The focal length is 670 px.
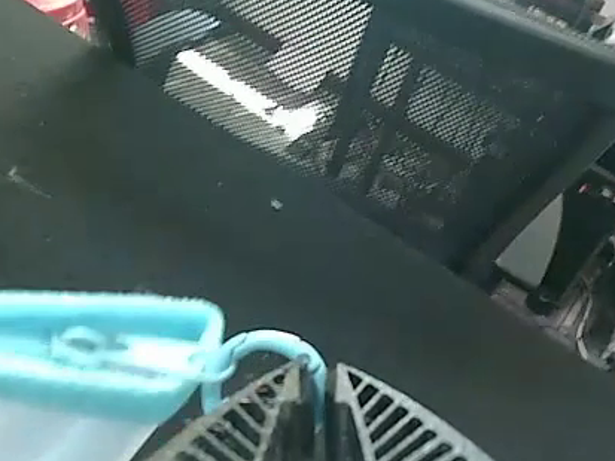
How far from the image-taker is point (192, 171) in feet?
1.688

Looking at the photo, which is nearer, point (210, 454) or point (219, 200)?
point (210, 454)

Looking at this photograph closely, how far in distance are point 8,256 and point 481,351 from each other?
0.984 feet

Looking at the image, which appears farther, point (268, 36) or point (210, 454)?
point (268, 36)

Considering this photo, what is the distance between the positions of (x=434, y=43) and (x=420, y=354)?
224 millimetres

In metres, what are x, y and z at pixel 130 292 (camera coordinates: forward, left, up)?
(0.407, 0.104, -0.037)

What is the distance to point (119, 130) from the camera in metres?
0.529

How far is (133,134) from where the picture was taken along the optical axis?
529 mm

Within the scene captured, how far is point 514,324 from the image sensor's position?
47.8cm

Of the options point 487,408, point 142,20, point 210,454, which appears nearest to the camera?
point 210,454

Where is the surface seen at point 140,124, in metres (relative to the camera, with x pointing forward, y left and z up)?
(0.542, 0.128, 0.082)

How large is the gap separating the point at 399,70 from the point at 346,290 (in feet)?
0.588

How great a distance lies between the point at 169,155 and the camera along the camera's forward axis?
1.709 ft

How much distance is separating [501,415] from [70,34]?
480mm

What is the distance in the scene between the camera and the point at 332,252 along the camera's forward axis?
19.13 inches

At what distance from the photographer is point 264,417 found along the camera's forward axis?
0.114 m

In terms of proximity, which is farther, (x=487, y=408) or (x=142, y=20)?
(x=142, y=20)

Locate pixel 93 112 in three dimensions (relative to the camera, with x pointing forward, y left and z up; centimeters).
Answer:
(53.7, 16.2, 9.0)

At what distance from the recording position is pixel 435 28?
0.477m

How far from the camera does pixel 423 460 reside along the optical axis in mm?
103

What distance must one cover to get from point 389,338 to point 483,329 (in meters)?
0.077

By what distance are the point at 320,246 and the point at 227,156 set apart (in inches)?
4.46

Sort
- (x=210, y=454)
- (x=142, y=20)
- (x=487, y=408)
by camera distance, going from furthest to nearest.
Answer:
(x=142, y=20) → (x=487, y=408) → (x=210, y=454)
